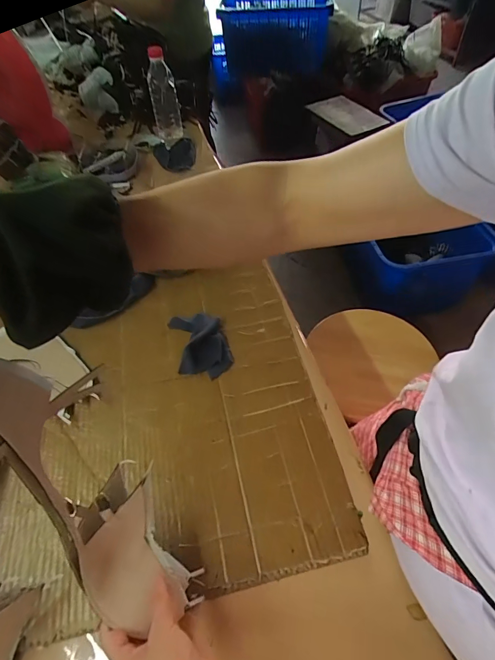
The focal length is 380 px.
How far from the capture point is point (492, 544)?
0.260 m

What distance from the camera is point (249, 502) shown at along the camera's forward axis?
483 mm

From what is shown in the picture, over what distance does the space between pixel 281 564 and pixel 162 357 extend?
338 millimetres

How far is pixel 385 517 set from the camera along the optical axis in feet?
1.243

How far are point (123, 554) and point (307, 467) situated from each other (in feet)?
0.796

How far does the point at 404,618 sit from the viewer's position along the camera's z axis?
40.4cm

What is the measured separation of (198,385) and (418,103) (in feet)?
7.931

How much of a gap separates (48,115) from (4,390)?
3.364 feet

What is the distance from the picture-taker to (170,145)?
0.999 m

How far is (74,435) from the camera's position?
0.551m

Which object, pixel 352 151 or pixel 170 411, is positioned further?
pixel 170 411

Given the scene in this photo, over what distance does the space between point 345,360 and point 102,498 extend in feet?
1.929

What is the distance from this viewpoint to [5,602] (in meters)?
0.390

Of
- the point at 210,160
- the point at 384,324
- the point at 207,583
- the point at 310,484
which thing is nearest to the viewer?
the point at 207,583

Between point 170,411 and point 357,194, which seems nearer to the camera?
point 357,194

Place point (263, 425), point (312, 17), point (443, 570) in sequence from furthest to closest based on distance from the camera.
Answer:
point (312, 17), point (263, 425), point (443, 570)

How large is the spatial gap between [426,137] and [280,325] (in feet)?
1.445

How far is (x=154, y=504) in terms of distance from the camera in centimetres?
49.1

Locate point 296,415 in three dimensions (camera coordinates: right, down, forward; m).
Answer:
(0.070, 0.123, 0.553)

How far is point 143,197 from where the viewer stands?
0.940 ft

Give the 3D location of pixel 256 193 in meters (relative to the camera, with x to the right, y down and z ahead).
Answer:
(0.007, -0.107, 0.299)

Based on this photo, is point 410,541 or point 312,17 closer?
point 410,541

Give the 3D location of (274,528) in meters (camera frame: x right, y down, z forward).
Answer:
(0.033, 0.242, 0.464)
